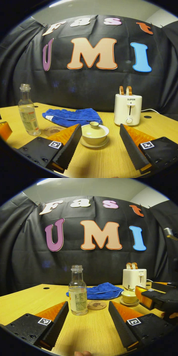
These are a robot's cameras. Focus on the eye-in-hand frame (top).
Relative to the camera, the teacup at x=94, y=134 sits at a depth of 0.176 metres.
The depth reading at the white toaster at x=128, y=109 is 0.299 metres.
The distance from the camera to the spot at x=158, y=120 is 0.293 metres.
